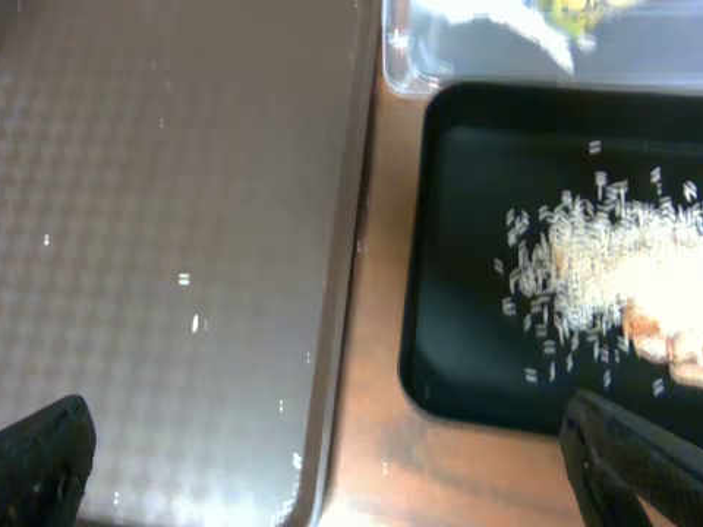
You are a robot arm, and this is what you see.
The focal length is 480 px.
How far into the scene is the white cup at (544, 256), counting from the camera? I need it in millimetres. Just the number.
not found
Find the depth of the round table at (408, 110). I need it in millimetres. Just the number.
no round table in this image
